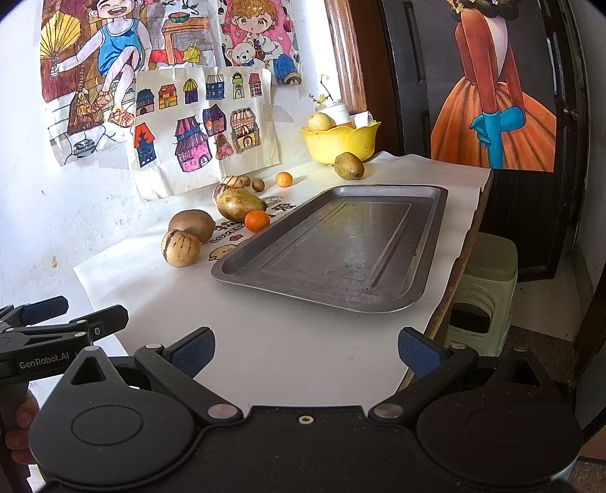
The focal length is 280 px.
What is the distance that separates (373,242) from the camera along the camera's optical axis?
0.296 metres

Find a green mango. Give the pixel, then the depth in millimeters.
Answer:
(349, 166), 516 millimeters

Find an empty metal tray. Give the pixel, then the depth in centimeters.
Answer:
(341, 247), 30.0 centimeters

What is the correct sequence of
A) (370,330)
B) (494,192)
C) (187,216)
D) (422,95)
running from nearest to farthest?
(370,330) → (187,216) → (422,95) → (494,192)

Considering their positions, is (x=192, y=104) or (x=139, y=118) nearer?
(x=139, y=118)

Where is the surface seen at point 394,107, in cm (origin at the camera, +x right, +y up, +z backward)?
(29.2, 50.9, -81.0)

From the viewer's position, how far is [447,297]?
0.204m

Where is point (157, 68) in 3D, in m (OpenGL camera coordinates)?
(-0.280, 0.363, -0.388)

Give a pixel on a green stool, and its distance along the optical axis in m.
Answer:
(485, 281), 0.637 m

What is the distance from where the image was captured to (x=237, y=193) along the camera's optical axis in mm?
391

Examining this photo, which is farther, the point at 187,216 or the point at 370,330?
the point at 187,216

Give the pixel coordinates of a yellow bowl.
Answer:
(339,141)

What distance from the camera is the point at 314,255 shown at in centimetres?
29.3

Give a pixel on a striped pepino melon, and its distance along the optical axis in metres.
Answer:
[181, 248], 0.290 metres

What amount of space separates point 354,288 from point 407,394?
0.170 meters

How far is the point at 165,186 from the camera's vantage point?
0.463 meters

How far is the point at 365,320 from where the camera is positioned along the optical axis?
0.649 ft

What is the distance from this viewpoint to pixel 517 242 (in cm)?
97.4

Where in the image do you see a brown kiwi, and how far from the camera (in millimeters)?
(192, 225), 337 millimeters

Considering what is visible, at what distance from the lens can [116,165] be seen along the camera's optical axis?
393 mm

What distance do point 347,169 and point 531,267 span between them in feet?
3.651

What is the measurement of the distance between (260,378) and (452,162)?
99.4cm

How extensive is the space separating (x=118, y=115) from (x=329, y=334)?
49.0 cm
